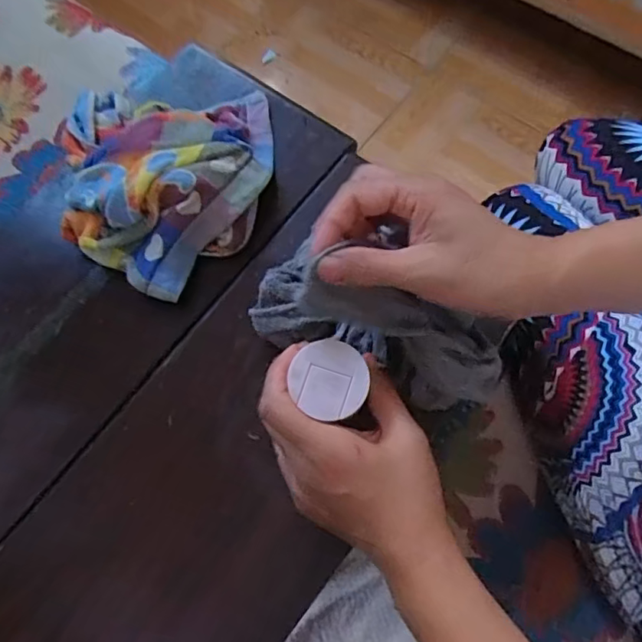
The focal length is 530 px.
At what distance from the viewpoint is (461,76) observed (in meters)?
1.066

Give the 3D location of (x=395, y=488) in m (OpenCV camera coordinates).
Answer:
(0.043, 0.096, 0.306)

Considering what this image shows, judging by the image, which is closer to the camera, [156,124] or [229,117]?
[156,124]

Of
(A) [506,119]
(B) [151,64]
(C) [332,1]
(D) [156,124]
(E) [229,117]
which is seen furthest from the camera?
(C) [332,1]

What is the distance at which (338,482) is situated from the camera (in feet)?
1.001

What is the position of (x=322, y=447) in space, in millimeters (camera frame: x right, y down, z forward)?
(1, 72, 305)

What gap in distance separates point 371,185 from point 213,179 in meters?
0.156

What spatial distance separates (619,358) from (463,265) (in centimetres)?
23.9

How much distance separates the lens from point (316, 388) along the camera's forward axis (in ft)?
1.042

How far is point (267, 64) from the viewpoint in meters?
1.115

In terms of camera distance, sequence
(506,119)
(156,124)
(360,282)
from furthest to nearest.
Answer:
(506,119)
(156,124)
(360,282)

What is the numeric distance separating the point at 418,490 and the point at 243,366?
6.57 inches

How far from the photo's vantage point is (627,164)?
0.513 m

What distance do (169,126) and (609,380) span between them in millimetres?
411

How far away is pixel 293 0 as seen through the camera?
45.57 inches

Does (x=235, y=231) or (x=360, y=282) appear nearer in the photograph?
(x=360, y=282)

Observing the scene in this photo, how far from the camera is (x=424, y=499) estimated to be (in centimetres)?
31.0

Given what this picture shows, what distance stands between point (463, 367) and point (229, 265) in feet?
0.689

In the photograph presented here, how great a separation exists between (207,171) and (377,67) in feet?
2.602

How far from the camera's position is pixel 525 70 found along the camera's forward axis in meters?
1.034

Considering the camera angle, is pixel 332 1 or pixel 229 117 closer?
pixel 229 117

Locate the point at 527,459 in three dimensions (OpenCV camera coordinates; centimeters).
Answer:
(19.0, 12.7, 49.2)

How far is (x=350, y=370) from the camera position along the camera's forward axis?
32.0cm
